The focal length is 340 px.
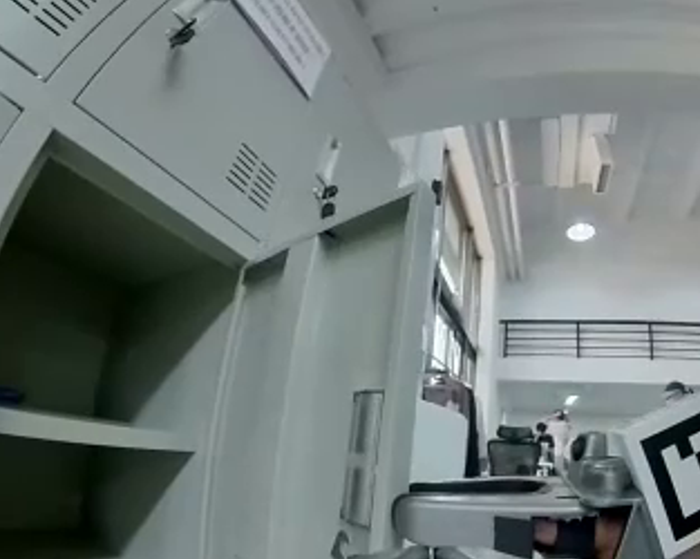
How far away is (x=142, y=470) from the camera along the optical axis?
1.312 feet

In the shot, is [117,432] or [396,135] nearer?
[117,432]

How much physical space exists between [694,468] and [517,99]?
1704mm

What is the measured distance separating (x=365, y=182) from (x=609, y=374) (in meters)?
6.395

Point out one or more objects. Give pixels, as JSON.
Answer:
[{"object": "paper notice", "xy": [287, 21]}]

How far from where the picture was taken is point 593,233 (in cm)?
549.8

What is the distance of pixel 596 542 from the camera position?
9.8 cm

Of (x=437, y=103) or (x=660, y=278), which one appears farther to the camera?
(x=660, y=278)

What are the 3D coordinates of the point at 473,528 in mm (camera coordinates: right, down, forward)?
(57, 119, 126)

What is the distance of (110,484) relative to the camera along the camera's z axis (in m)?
0.431

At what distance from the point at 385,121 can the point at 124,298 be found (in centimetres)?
149.6

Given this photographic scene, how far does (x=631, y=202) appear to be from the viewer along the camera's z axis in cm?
457.8

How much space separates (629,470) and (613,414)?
6.638m

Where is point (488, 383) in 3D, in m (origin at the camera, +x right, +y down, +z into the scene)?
(2.338, 1.697, 5.216)

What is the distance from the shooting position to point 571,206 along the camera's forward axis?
5219 millimetres

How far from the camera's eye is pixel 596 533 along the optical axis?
10.0cm

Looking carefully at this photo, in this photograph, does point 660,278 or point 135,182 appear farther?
point 660,278

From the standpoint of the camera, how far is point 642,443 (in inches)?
3.90
